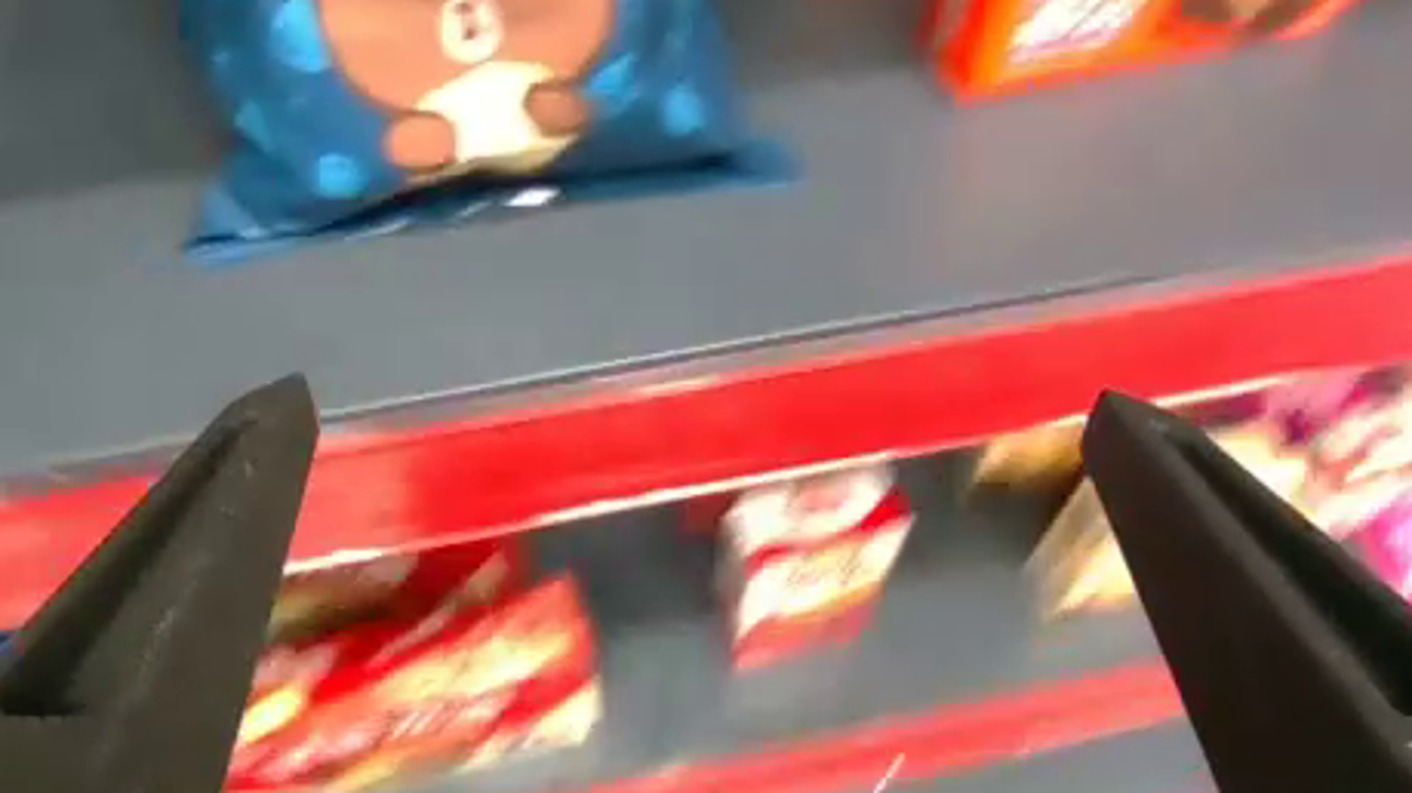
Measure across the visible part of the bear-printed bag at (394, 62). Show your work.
Real size ≈ 17.1 cm
Edges: (211, 75), (724, 41)
Apparent size = √((724 - 211)² + (75 - 41)²) = 514 px
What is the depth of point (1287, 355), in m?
0.380
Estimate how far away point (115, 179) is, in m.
0.375
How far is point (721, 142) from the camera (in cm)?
36.2
